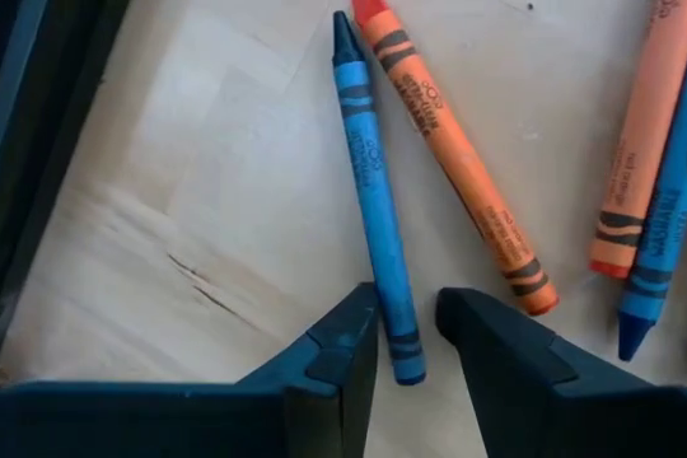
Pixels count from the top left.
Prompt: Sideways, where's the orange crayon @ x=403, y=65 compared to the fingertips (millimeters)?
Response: 6 millimetres to the left

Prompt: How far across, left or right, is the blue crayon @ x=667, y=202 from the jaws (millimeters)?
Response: 49 millimetres to the right

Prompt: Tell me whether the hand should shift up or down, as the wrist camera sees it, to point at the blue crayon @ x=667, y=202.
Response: Up

